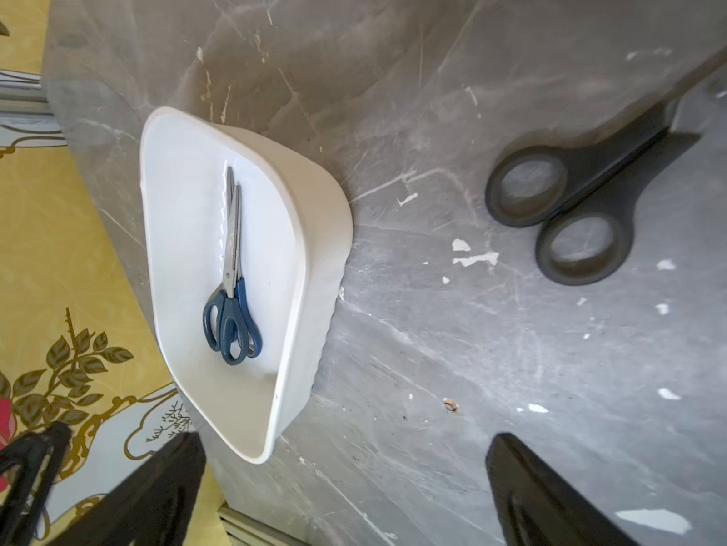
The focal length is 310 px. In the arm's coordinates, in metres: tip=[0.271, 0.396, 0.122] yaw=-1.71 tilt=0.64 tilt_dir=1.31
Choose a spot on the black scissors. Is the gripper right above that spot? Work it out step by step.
Black scissors: at (573, 208)
Where the gripper would land: (455, 302)
Offset right in the image ≈ 0.042 m
Offset up in the image ≈ 0.057 m
Image right, in the arm's axes = (cos(yaw), sin(yaw)) = (cos(-1.71), sin(-1.71)) = (-0.139, -0.990)
Image up, in the arm's axes = (-sin(yaw), cos(yaw)) = (0.990, -0.139)
Move = offset right · image right + offset up · image up = 0.042 · (-0.139, -0.990) + 0.057 · (0.990, -0.139) = (0.051, -0.050) m
Target = tip + move = (0.271, 0.396) + (0.051, -0.050) = (0.322, 0.346) m
Length of the move = √(0.051² + (-0.050)²) = 0.071 m
Lined up (within 0.02 m)? 0.071 ≥ 0.02, so no
